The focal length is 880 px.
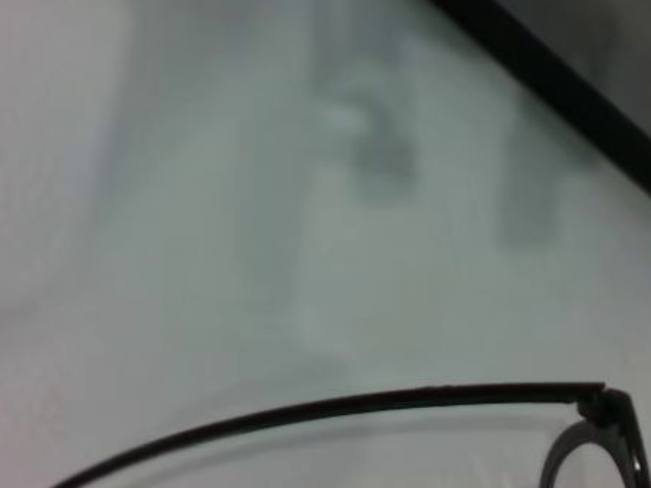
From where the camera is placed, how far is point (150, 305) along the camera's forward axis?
0.651 feet

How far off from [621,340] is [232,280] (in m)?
0.103

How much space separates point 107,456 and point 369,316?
2.62 inches

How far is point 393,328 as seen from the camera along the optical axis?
212mm

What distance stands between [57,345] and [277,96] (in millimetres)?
78

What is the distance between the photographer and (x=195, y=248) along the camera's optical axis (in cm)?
20.5

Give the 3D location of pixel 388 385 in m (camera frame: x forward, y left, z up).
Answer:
(0.208, -0.015, -0.033)

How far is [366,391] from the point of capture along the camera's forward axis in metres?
0.207

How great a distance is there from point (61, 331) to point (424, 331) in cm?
8.4

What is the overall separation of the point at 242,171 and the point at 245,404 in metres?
0.055

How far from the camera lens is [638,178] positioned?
0.795 feet

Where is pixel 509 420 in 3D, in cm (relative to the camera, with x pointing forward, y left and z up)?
(21.6, -4.5, -4.3)

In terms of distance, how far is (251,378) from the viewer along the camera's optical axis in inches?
7.88

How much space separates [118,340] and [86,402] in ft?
0.048

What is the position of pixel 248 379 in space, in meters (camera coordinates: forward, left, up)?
(0.200, 0.017, -0.031)

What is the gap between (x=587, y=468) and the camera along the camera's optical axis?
0.219 m

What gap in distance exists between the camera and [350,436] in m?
0.203

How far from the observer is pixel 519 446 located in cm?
21.5
